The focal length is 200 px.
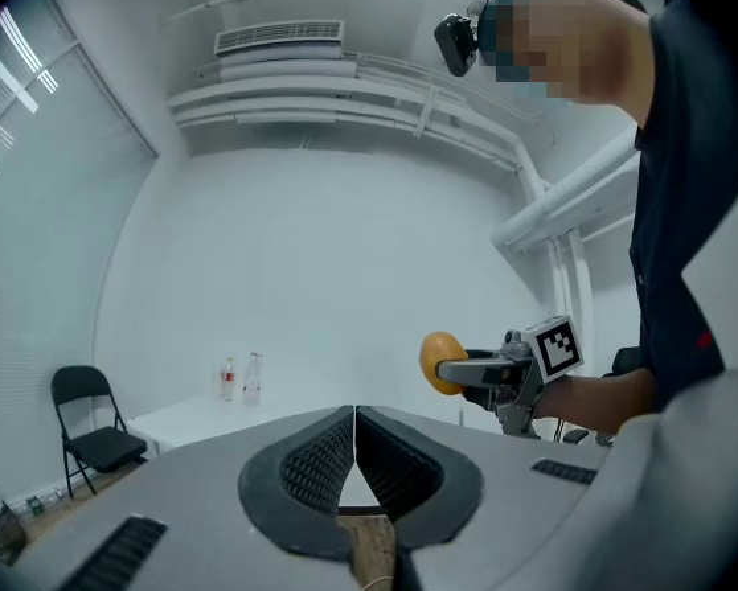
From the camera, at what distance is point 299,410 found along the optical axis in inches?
39.73

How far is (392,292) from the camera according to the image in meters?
1.335

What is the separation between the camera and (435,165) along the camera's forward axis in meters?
1.767

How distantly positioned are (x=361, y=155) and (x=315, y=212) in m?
0.777

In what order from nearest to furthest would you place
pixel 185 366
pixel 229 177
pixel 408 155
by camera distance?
pixel 185 366 → pixel 229 177 → pixel 408 155

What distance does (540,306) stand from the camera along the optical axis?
1617 mm

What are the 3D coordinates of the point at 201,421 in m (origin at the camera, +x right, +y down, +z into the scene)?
(-0.720, 0.541, 0.599)

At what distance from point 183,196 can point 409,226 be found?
195.8 cm

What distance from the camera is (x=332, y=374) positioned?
3.710 feet

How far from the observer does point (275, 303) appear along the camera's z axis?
1.170m

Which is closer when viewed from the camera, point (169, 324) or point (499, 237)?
point (169, 324)

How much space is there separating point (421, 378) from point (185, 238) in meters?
2.007

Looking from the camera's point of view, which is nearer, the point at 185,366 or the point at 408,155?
the point at 185,366

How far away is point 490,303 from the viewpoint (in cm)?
148.2

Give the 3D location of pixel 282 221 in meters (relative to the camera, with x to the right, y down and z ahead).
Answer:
(-0.616, -0.544, 1.323)

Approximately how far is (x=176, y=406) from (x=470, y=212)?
250.0 cm

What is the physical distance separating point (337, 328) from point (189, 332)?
39.44 inches

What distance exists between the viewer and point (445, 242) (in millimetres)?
1531

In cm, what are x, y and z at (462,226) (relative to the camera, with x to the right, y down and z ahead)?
(80.4, -59.6, 161.6)

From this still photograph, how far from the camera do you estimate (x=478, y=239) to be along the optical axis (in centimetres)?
161.9

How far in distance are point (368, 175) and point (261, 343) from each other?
1543 millimetres

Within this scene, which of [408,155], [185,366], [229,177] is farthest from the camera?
[408,155]

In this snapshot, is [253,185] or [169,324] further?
[253,185]
